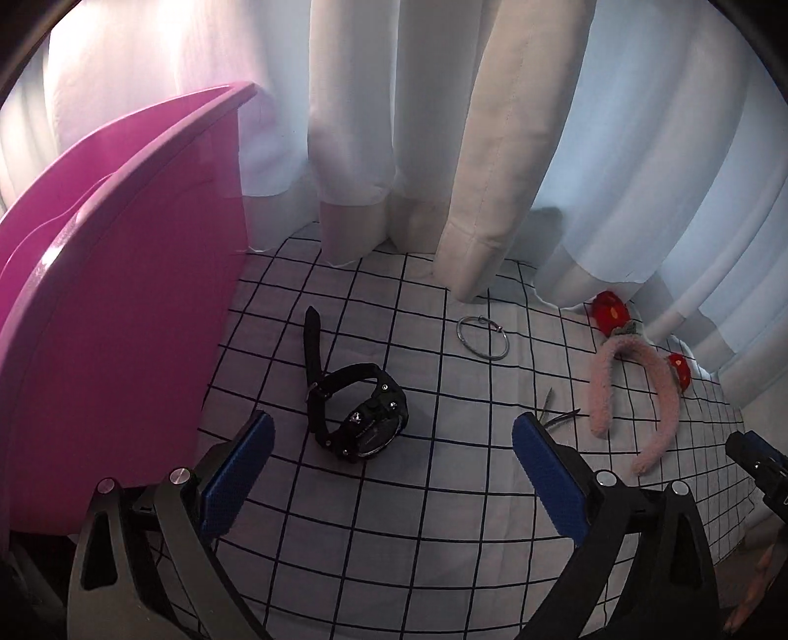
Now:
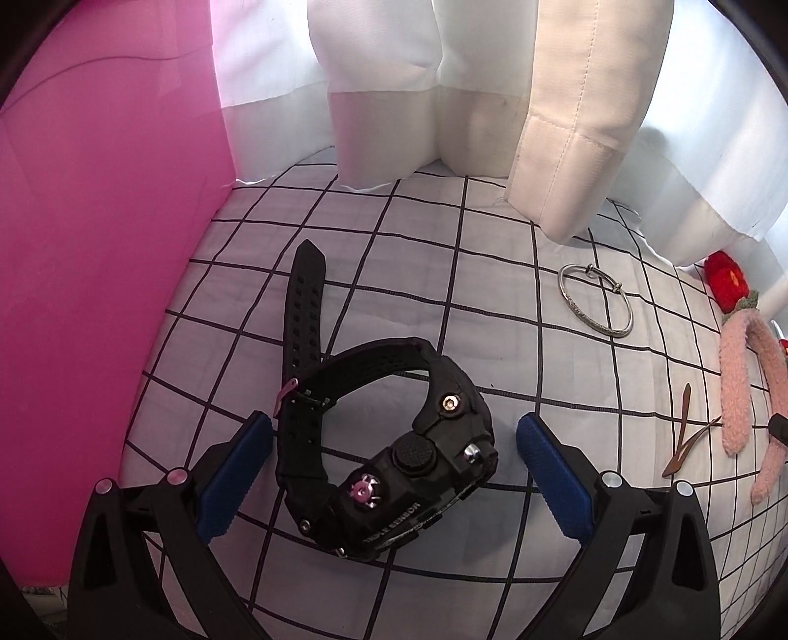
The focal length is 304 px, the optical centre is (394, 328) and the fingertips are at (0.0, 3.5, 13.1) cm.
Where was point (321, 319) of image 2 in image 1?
[320, 351]
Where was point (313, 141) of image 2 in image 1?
[302, 219]
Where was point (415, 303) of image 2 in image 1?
[371, 343]
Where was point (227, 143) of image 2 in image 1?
[244, 220]
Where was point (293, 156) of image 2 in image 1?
[288, 231]
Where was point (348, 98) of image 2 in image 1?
[332, 208]
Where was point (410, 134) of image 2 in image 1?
[370, 227]
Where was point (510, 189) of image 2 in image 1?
[434, 266]
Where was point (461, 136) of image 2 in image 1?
[403, 228]
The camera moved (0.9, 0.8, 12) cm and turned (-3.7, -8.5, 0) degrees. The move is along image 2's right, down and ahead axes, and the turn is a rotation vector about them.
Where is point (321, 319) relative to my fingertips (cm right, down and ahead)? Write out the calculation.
Same point in image 1: (320, 351)
Lens distortion: small
Without the rotation = (320, 351) rotated by (3.7, 8.5, 0) degrees = (367, 331)
Disparity in x = 367 - 321 = 46 px
Pixels from centre = 367 - 394 = -27 px
Depth = (focal length * move right - pixels from centre * move ahead) / disparity = (304 * 0.9 - (-27) * 12) / 46 = (273.6 - (-324)) / 46 = 597.6 / 46 = 13.0 cm
Right of the camera = (x - centre x) * depth / focal length = (321 - 394) * 13.0 / 304 = -3.1 cm
Down from the camera = (y - centre y) * depth / focal length = (319 - 328) * 13.0 / 304 = -0.4 cm
From the fingertips = (right, down, depth) - fingertips = (-3.1, -0.4, 13.0) - (0.0, 3.5, 13.1) = (-3.1, -3.9, -0.1) cm
Would closing now pinch that exact spot? no
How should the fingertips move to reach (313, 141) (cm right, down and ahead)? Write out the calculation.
Same point in image 1: (302, 219)
Lens distortion: too large to triangulate
Depth ≈ 21.3 cm
Right of the camera ≈ -6.8 cm
Down from the camera ≈ -15.8 cm
From the fingertips = (right, down, depth) - fingertips = (-6.8, -15.8, 21.3) - (0.0, 3.5, 13.1) = (-6.8, -19.3, 8.2) cm
Would closing now pinch that exact spot? no
